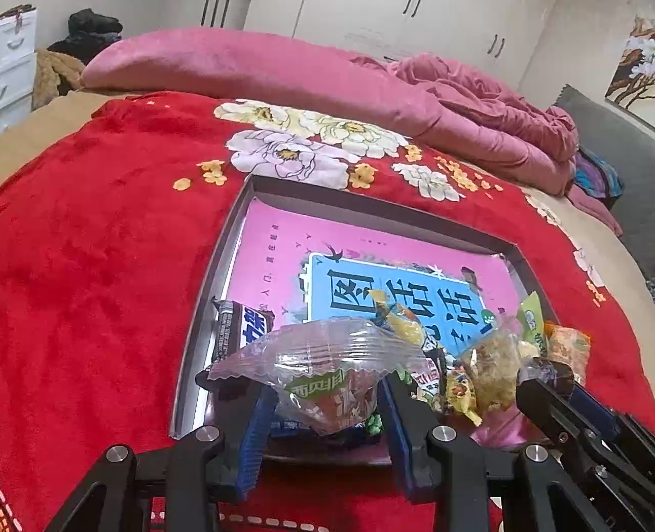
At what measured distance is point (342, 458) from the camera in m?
0.127

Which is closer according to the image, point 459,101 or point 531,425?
point 531,425

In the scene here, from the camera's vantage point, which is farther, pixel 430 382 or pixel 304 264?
pixel 304 264

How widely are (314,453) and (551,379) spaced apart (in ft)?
0.419

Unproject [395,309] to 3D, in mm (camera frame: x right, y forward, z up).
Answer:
(44, 200, -28)

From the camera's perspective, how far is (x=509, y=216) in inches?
16.69

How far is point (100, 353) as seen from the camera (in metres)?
0.142

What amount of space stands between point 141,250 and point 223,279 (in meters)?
0.073

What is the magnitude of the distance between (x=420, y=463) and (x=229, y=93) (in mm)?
587

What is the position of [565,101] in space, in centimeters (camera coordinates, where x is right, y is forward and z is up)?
(159.2, 144.2, 117.4)

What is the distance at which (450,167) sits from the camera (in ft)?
1.562

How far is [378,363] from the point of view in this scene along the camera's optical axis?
0.105 meters

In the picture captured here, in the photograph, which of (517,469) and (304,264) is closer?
(517,469)

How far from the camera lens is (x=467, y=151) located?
63.4 centimetres

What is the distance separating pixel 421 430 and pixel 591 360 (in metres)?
0.343

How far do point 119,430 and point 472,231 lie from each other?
0.349 metres

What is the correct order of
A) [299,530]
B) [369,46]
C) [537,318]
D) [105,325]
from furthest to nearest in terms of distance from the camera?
[369,46]
[537,318]
[105,325]
[299,530]

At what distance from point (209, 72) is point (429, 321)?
550 millimetres

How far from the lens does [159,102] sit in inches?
16.04

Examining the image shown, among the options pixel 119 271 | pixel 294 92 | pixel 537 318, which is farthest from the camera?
pixel 294 92

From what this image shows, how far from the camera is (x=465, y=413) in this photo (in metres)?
0.157

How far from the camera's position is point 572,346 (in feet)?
0.600

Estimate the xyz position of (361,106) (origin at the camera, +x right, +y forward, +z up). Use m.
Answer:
(0.064, 0.538, 0.306)
